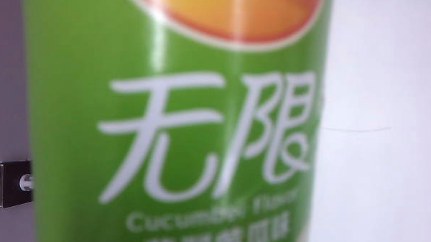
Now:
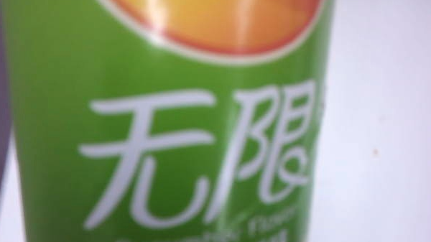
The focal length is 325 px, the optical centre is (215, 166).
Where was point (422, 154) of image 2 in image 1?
out of view
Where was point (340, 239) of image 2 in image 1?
[405, 190]
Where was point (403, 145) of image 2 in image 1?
out of view
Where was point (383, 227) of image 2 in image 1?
out of view
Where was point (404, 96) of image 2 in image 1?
out of view
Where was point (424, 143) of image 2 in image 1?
out of view
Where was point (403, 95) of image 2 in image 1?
out of view
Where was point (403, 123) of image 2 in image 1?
out of view
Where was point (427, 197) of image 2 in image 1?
out of view
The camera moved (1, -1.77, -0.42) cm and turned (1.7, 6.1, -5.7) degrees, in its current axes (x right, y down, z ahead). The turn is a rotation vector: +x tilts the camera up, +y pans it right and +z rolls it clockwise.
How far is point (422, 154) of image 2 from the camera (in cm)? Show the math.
In image 1: out of view, so can't triangulate
Depth ≈ 21.4 cm
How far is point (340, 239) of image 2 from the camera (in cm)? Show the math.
In image 1: (405, 190)
Lens distortion: small
Without the rotation = (405, 190) rotated by (-1.7, -6.1, 5.7) degrees = (358, 214)
Disparity in y = 214 − 239 = -25 px
Pixels from centre = 214 − 166 = 48 px
Depth = (focal length × move down − pixels from centre × move ahead) ÷ disparity = (325 × (-1.77) − 48 × (-0.42)) ÷ (-25) = (-575.25 − (-20.16)) ÷ (-25) = -555.09 ÷ (-25) = 22.2 cm
